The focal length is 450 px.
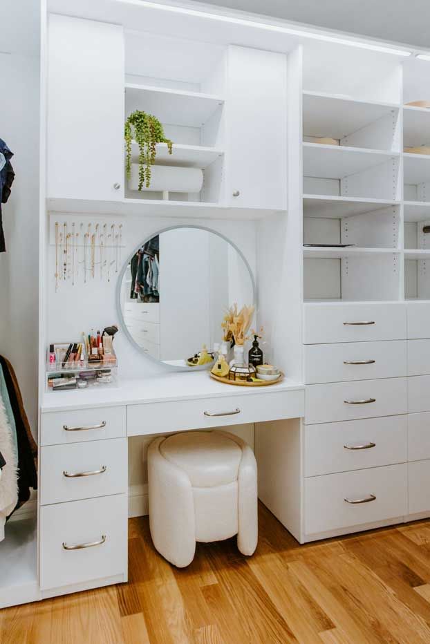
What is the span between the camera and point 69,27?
1.92 m

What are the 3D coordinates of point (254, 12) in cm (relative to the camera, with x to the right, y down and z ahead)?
(20, -155, 224)

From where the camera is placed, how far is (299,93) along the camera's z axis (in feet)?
7.06

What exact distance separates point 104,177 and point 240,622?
74.4 inches

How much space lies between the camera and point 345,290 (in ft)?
8.98

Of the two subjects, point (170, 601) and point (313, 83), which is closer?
point (170, 601)

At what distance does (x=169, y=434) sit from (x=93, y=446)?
27.1 inches

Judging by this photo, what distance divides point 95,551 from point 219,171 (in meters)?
1.82

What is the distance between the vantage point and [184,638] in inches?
63.5

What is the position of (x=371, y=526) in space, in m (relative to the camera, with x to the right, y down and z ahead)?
(0.81, 1.06, 2.30)

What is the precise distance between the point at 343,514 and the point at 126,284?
160 centimetres

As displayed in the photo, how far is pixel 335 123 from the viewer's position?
2.51 meters

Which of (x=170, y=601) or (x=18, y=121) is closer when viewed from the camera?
(x=170, y=601)

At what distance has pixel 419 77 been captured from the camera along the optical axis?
2.52m

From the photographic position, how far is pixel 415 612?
1.72 m

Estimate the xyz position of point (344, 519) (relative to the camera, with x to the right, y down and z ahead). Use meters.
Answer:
(0.64, 0.98, 2.21)

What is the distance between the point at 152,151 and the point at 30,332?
111 centimetres

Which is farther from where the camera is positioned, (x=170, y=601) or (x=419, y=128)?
(x=419, y=128)

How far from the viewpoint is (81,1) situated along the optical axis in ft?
6.03

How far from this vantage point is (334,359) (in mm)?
2176

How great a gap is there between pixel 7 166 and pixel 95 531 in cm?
164
